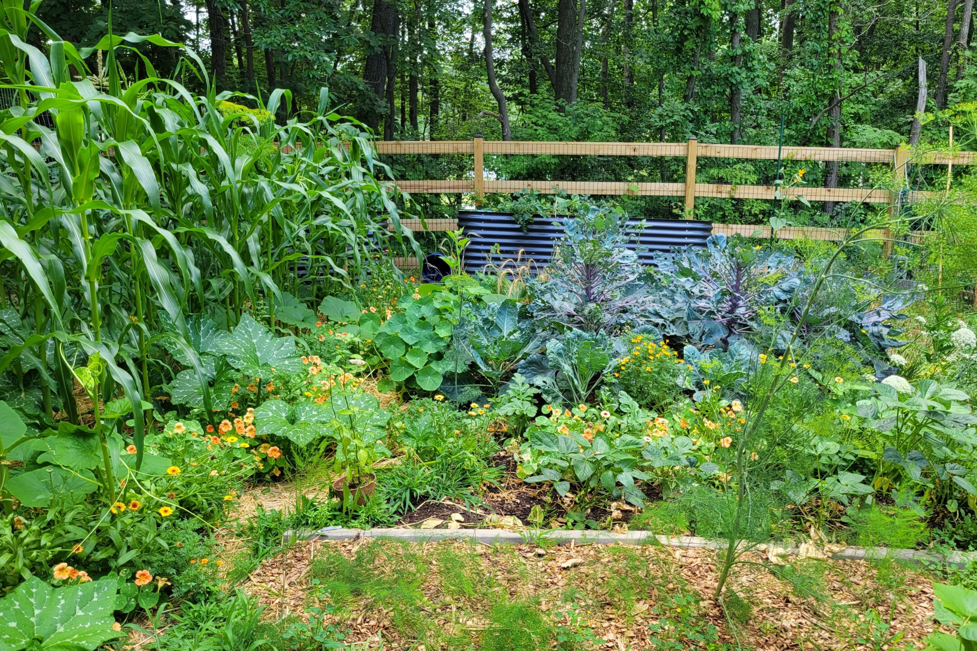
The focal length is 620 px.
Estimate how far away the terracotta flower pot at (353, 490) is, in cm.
208.0
